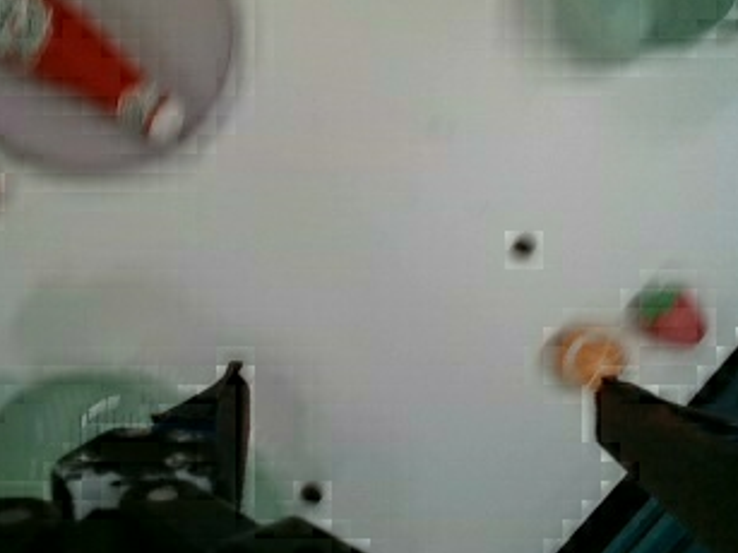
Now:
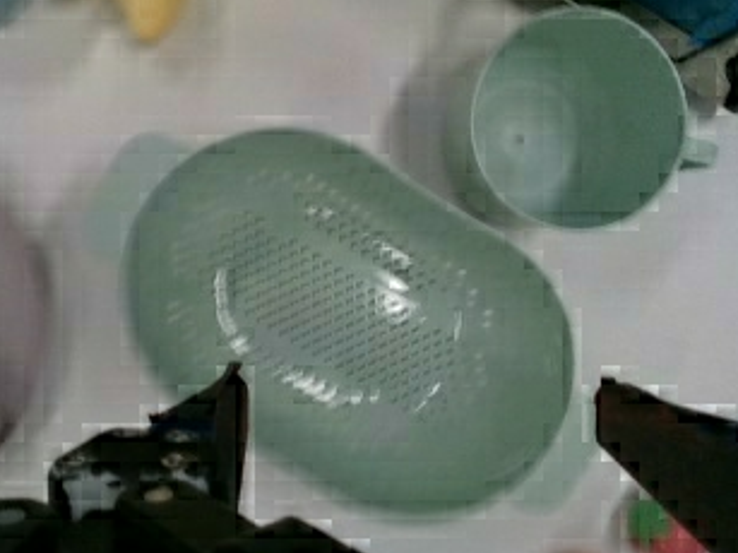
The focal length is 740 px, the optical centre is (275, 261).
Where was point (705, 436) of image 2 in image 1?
on the gripper
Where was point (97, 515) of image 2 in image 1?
on the gripper
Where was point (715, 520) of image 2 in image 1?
on the gripper
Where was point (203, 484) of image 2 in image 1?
on the gripper
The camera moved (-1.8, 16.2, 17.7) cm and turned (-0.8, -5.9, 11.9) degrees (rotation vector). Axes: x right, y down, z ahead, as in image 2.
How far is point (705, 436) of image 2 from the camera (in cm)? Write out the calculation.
Same point in image 1: it moves with the camera, so can't triangulate
Estimated depth ≈ 13.2 cm
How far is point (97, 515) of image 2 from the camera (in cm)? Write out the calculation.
Same point in image 1: it moves with the camera, so can't triangulate
Estimated depth ≈ 10.4 cm
